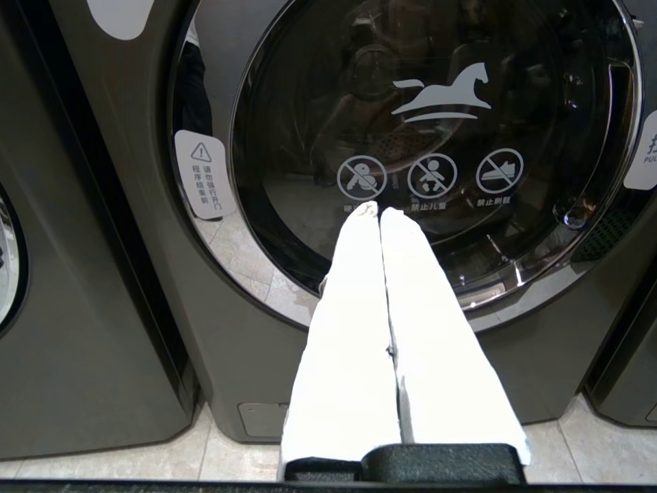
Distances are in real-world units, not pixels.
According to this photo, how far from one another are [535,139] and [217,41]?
32.3 centimetres

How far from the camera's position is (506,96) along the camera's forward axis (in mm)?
430

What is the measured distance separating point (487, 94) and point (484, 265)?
0.224 meters

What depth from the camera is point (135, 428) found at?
0.782 metres

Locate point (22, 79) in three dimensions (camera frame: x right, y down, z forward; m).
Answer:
(-0.290, -0.158, 0.430)

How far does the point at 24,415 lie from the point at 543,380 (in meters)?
0.859

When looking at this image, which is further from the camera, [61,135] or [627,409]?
[627,409]

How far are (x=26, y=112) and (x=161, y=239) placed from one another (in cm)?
17.8

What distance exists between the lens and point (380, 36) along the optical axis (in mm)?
392

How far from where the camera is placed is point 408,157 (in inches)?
18.16

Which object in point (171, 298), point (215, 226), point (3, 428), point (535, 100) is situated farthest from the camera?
point (3, 428)

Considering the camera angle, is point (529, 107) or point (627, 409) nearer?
point (529, 107)

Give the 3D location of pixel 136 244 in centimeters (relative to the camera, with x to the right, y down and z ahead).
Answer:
(-25.7, -0.3, 60.7)

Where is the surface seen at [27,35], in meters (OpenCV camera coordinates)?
(-0.277, -0.194, 0.419)

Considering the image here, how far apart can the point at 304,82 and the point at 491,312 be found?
381mm

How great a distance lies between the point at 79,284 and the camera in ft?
1.872

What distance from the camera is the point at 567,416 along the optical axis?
83.4cm

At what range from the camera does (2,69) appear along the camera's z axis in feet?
1.375

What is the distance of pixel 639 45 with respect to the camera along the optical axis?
1.301 feet

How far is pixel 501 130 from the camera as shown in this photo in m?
0.450

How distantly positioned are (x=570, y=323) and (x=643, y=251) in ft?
0.462

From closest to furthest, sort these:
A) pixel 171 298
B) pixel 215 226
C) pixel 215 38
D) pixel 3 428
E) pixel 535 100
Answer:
pixel 215 38, pixel 535 100, pixel 215 226, pixel 171 298, pixel 3 428
